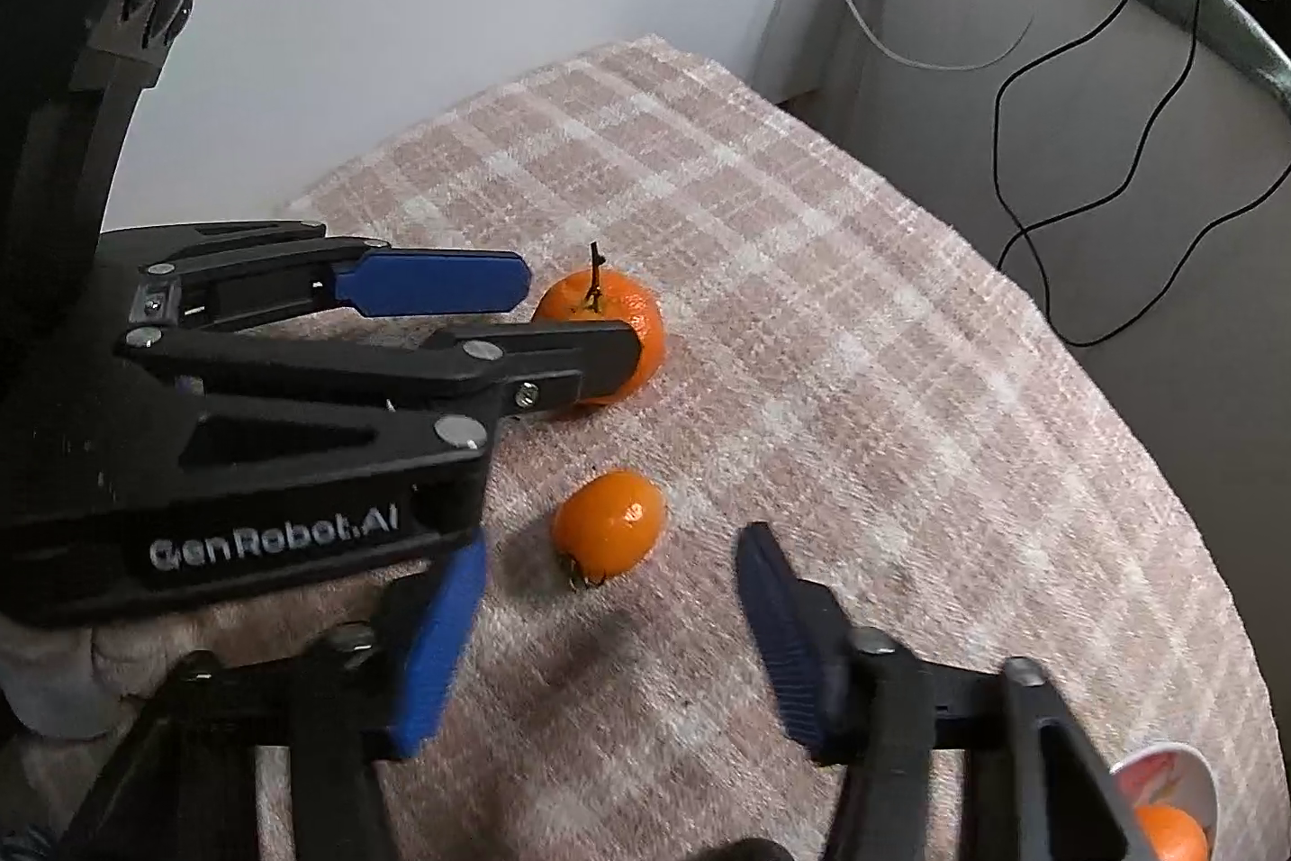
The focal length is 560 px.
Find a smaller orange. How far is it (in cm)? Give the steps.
Location: (609, 522)
Edge pixels: (558, 550), (664, 498)
Size in the image = sqrt((664 - 558)**2 + (550 - 498)**2) = 118 px
Real size ~ 2.9 cm
Distance = focal length * real size / size in the image = 560 * 2.9 / 118 = 13.8 cm
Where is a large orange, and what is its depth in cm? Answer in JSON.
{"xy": [589, 294], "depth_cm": 14.3}
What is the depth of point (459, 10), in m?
0.213
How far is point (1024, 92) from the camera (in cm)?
28.6
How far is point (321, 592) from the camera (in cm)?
13.0
